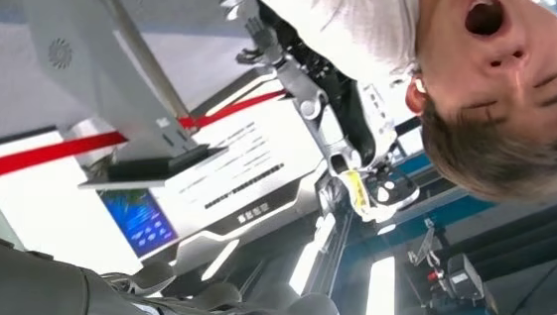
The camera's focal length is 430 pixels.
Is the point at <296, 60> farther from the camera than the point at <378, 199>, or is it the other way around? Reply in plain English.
The point at <378, 199> is further away.

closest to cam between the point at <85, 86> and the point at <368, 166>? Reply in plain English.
The point at <85, 86>.

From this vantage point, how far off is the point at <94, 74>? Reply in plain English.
Depth: 4.3 ft.

